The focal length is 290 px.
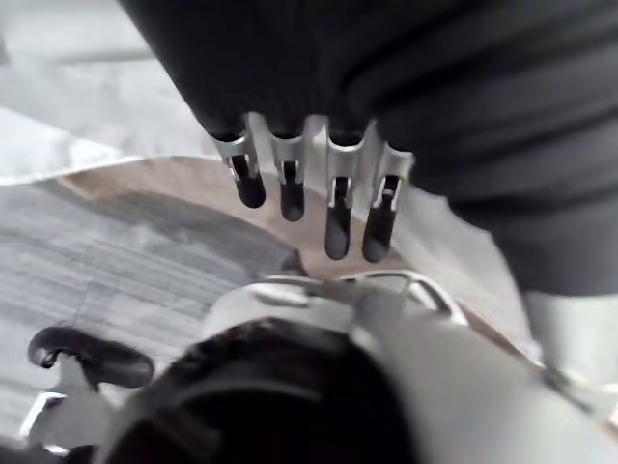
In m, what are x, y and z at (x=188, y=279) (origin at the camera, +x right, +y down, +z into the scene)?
(-0.244, 0.075, 0.560)

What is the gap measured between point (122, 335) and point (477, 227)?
655 millimetres

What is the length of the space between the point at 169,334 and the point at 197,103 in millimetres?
592

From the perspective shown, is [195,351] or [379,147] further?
[195,351]

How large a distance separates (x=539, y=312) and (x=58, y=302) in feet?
2.261

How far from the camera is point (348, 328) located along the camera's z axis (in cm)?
14.3

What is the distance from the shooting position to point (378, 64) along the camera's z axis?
1.79 inches

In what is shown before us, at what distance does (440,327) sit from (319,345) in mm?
56

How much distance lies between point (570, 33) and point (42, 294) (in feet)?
2.337

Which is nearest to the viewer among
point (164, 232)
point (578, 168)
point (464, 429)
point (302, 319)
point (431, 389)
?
point (578, 168)

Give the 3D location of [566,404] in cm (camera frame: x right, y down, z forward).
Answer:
(7.0, 4.6, 8.1)

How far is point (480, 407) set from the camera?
75mm

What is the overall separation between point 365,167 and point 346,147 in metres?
0.015

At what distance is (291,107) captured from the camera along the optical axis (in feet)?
0.218

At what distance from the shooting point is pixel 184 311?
563 mm

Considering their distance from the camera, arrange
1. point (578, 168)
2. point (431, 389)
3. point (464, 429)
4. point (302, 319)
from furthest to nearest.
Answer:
1. point (302, 319)
2. point (431, 389)
3. point (464, 429)
4. point (578, 168)

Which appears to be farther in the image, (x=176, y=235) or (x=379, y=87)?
(x=176, y=235)

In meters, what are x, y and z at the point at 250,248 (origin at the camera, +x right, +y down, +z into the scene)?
(-0.126, 0.016, 0.557)

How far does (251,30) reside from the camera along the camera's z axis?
48mm

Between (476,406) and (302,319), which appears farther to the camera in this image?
(302,319)

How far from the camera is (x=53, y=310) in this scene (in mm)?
521

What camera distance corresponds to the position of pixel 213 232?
21.33 inches

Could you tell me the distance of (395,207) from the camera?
107mm
